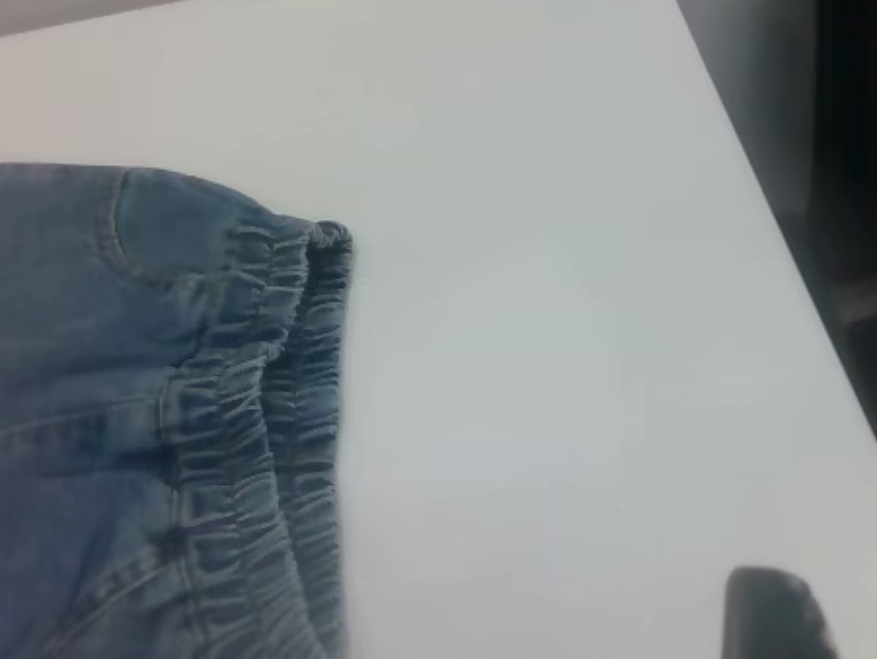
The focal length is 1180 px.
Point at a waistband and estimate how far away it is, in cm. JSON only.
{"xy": [250, 408], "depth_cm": 48.5}
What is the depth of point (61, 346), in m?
0.51
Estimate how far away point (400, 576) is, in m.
0.44
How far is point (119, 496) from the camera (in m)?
0.47
